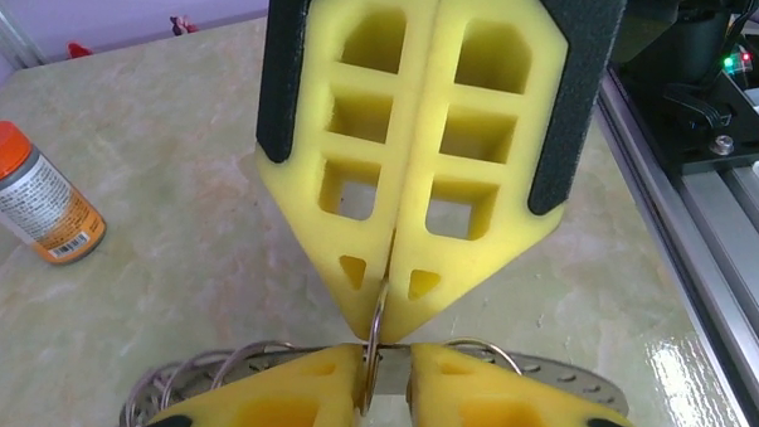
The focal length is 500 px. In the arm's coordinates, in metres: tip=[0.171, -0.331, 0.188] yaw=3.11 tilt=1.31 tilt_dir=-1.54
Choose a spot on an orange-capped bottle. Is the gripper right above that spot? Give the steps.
Orange-capped bottle: pixel (40, 200)
Going straight down, the gripper lands at: (385, 335)
Gap right in the picture ~ -0.282 m
Gap up in the picture ~ 0.189 m
Picture right, in the arm's axes = (cos(yaw), sin(yaw)) = (cos(3.11), sin(3.11)) = (-1.000, 0.032)
Picture up, in the arm's axes = (-sin(yaw), cos(yaw)) = (-0.032, -1.000)
Move = gap right * picture right + gap up * picture up = -0.282 * (-1.000, 0.032) + 0.189 * (-0.032, -1.000) = (0.276, -0.198) m
Target = tip + move = (0.171, -0.331) + (0.276, -0.198) = (0.447, -0.529) m
Length of the move = sqrt(0.276**2 + (-0.198)**2) = 0.340 m
Lined up (within 0.02 m)? 0.340 >= 0.02, so no
